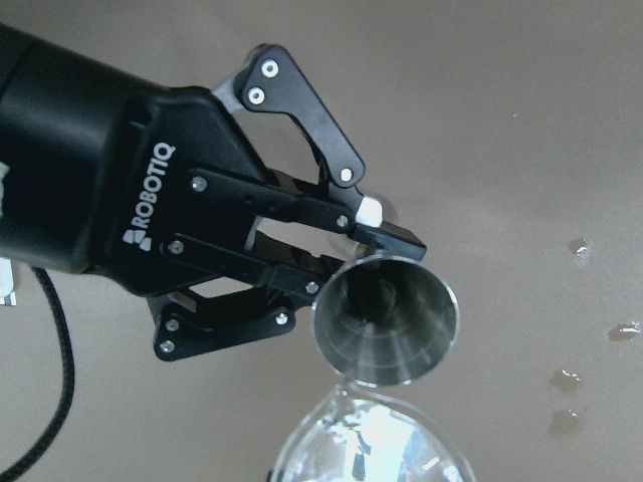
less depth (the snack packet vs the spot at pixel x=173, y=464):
No snack packet visible
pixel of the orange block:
Orange block not found
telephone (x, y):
Not in frame
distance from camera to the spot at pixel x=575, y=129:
11.6 inches
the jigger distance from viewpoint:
7.1 inches
